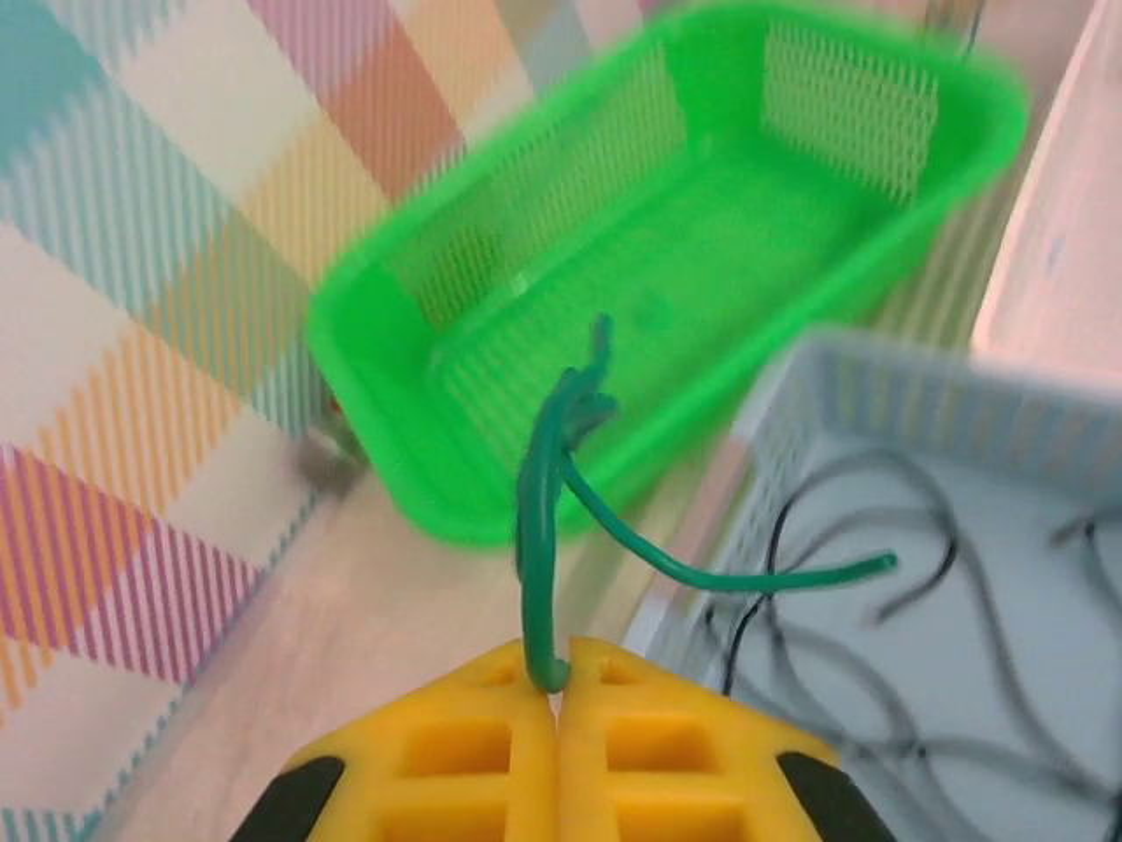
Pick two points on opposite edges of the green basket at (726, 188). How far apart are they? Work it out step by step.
Actual size ≈ 37.4 cm
Edges: (376, 466), (912, 36)
Size in pixels = √((912 − 376)² + (466 − 36)²) = 687 px
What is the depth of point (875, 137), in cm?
41.8
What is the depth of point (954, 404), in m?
0.299
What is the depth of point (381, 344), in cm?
46.4
